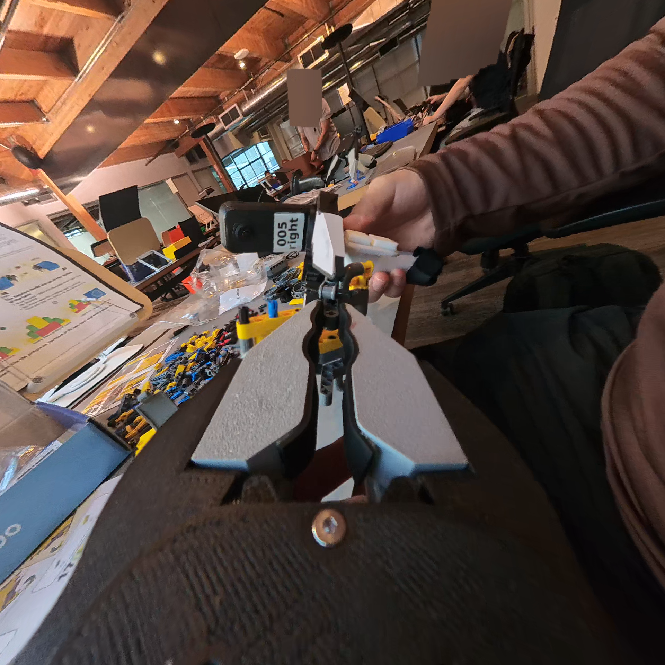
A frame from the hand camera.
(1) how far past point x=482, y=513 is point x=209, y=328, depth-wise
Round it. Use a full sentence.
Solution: Point x=209, y=328 is more remote from the camera than point x=482, y=513 by 0.49 m.
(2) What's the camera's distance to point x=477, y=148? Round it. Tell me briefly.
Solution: The camera's distance to point x=477, y=148 comes out to 0.24 m.
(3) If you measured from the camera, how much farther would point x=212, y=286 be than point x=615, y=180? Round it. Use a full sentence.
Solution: With point x=615, y=180 set to zero depth, point x=212, y=286 sits at 0.40 m.
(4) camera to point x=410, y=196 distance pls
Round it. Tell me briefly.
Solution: The camera sees point x=410, y=196 at a depth of 0.24 m.
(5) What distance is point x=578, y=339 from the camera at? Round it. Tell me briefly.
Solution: Point x=578, y=339 sits 0.29 m from the camera.
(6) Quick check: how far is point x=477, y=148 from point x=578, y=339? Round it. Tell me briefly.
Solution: Going straight from point x=477, y=148 to point x=578, y=339 covers 0.21 m.
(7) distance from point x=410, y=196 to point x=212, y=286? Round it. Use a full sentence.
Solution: A straight line from point x=410, y=196 to point x=212, y=286 would be 0.53 m long.
